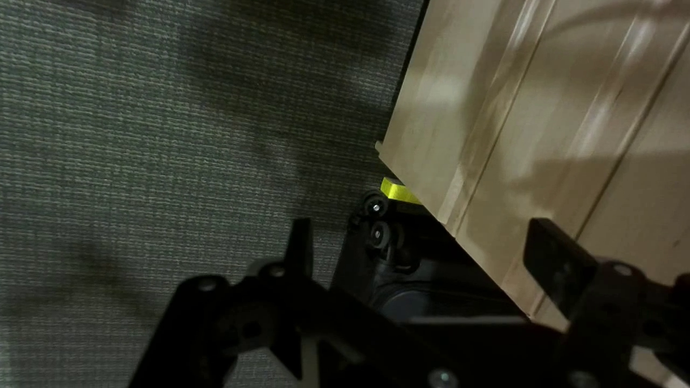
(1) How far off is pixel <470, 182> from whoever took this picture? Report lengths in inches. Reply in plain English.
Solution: The range from the camera to pixel <470, 182> is 18.1 inches.
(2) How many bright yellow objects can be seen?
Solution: Just one
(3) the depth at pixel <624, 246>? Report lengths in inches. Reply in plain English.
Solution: The camera depth at pixel <624, 246> is 11.0 inches.
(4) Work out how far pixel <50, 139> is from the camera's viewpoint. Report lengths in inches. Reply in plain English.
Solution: From where the picture was taken, pixel <50, 139> is about 26.6 inches away.
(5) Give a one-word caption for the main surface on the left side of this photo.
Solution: Carpet
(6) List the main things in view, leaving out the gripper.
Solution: Grey-green carpet, pale wooden panel, black object, small yellow item
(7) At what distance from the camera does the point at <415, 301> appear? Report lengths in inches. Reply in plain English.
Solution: In this image, the depth of the point at <415, 301> is roughly 27.9 inches.
